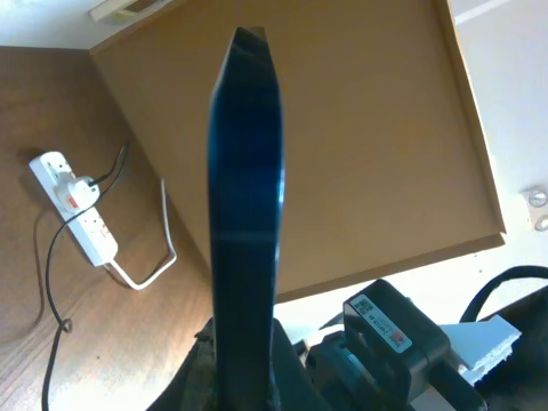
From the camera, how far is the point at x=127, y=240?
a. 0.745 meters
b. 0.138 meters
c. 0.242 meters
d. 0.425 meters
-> a.
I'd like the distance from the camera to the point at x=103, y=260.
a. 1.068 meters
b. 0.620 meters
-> b.
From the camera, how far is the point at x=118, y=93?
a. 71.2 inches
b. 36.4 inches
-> b.
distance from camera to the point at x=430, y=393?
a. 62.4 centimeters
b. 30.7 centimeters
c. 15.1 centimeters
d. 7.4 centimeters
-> c.
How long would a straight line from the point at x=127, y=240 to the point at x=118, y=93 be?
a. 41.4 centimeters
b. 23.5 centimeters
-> a.
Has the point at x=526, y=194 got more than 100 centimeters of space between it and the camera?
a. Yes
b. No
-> a.
